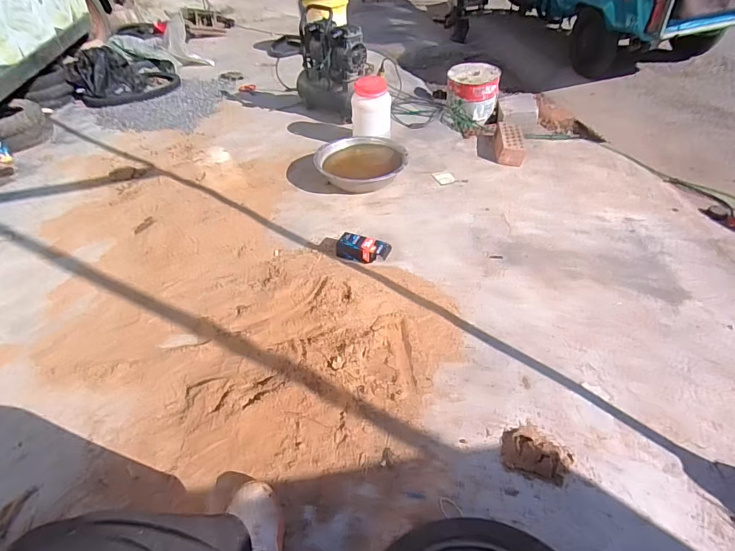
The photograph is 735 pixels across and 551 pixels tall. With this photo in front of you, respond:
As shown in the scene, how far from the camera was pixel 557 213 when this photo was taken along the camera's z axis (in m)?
1.562

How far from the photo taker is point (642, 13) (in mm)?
2147

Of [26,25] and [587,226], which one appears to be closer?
[587,226]

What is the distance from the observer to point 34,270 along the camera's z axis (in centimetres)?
129.3

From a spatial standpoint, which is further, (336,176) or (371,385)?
(336,176)

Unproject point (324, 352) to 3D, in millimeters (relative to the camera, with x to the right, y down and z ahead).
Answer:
(-109, 196, 1019)

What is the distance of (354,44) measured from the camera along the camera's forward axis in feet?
5.762

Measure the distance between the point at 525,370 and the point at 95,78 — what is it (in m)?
2.655

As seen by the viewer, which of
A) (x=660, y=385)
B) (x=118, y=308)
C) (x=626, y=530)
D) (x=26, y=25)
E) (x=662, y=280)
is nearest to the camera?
(x=626, y=530)

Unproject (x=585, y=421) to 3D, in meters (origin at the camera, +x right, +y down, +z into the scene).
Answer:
(0.504, 0.338, 0.931)

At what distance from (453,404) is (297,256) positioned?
671 mm

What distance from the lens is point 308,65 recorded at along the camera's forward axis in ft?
6.403

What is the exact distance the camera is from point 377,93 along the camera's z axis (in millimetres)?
1690

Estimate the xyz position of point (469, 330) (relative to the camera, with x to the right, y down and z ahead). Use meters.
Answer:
(0.280, 0.151, 1.111)

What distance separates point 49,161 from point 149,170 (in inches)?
19.45

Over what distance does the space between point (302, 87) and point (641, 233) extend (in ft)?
5.530

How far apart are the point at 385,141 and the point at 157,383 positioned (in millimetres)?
1265

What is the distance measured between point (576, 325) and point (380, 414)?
2.106 feet

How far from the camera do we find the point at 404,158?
1580 millimetres

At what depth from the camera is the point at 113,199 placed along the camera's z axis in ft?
5.208

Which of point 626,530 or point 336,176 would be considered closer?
point 626,530

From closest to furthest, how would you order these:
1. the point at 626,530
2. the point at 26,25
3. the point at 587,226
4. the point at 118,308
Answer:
the point at 626,530, the point at 118,308, the point at 587,226, the point at 26,25

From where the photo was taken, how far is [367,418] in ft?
3.020
